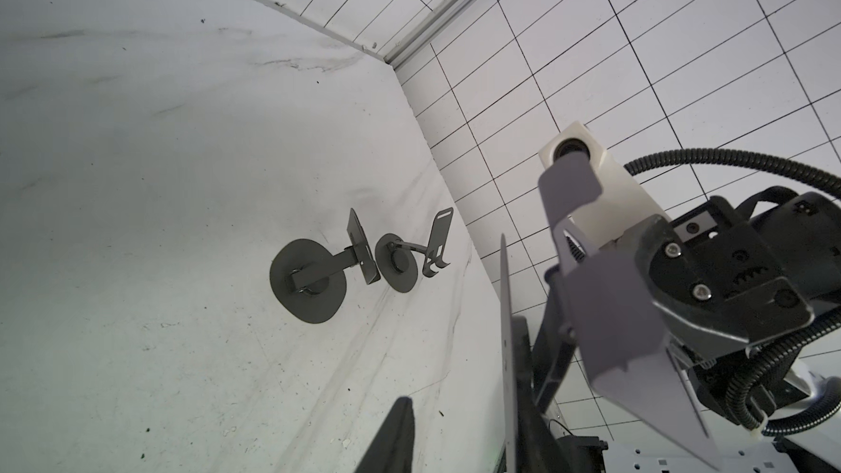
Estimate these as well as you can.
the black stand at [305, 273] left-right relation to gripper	left
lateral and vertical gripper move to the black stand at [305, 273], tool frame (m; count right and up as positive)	-0.141, -0.093
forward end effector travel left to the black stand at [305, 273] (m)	0.199
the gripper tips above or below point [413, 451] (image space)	above
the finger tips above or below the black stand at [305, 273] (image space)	below
